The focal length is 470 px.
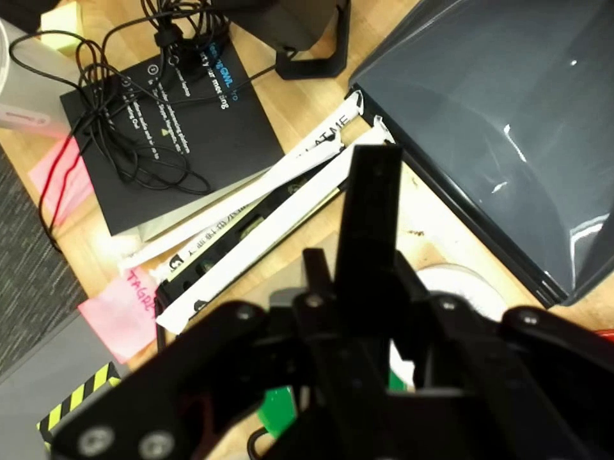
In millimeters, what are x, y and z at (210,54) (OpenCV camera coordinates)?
(-90, -164, 432)

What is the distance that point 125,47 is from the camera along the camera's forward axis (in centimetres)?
47.4

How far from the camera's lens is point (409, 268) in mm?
158

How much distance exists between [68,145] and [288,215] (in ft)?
0.891

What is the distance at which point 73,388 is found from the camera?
5.413 feet

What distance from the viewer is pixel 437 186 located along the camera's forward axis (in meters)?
0.379

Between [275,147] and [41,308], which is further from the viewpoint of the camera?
[41,308]

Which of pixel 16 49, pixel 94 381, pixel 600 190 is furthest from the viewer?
pixel 94 381

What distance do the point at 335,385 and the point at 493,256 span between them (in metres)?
0.312

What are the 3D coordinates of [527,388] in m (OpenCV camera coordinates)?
(0.041, 0.030, 0.091)

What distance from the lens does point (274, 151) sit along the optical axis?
1.366 feet

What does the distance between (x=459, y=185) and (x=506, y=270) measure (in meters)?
0.073

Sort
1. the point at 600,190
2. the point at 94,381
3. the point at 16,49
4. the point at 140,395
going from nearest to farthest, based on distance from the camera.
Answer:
the point at 140,395
the point at 600,190
the point at 16,49
the point at 94,381

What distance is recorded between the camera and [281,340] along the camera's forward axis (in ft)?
0.384

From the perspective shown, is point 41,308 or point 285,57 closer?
point 285,57

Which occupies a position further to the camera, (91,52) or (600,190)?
(91,52)

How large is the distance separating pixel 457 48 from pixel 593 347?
1.014ft

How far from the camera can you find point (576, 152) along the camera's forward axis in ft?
1.129

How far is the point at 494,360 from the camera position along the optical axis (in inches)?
3.87

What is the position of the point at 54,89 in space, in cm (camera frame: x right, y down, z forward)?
(-23.4, -13.0, 41.7)

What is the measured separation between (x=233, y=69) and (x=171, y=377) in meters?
0.383

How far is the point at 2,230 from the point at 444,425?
2074 millimetres

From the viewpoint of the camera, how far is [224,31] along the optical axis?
0.425 m
